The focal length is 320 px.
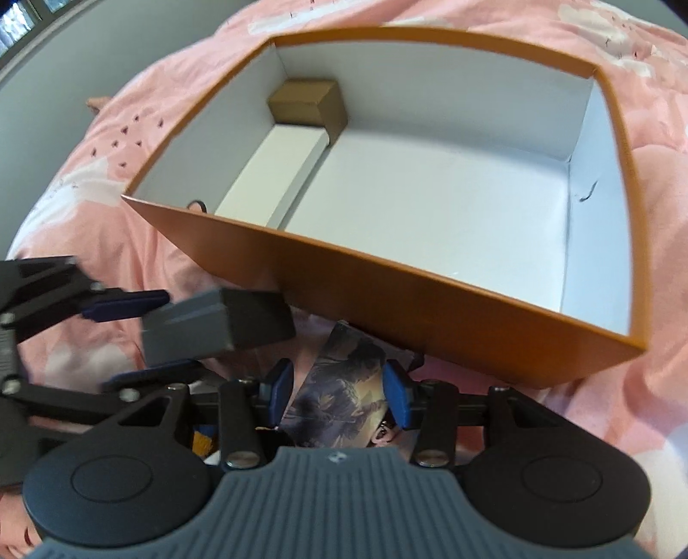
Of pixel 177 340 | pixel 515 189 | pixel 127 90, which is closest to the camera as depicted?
pixel 177 340

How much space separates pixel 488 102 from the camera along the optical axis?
0.215 meters

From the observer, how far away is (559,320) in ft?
0.277

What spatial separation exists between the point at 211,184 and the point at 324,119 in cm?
11.9

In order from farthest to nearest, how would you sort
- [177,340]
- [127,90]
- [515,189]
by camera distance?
[127,90] → [515,189] → [177,340]

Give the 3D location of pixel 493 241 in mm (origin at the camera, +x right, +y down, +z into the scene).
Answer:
(119, -43, 213)

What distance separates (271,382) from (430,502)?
67 millimetres

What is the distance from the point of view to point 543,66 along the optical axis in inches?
6.01

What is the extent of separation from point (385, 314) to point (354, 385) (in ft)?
0.173

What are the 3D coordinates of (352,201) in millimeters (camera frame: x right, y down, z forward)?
(17, -81, 256)

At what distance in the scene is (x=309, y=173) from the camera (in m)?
0.275

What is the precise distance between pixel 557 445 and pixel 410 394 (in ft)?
0.163

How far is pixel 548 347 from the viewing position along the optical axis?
4.15 inches

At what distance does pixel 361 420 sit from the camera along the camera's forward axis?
17.4 centimetres

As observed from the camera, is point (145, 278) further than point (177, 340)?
Yes

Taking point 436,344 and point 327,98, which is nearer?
point 436,344

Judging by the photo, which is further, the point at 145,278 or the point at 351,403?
the point at 145,278

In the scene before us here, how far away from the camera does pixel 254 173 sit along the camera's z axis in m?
0.268

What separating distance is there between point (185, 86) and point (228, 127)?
0.267m

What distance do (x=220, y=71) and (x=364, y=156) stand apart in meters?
0.311

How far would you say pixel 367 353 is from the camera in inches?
7.36

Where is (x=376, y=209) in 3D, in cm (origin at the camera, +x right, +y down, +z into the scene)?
(3.6, -7.2, 24.7)

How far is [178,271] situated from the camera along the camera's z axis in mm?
258
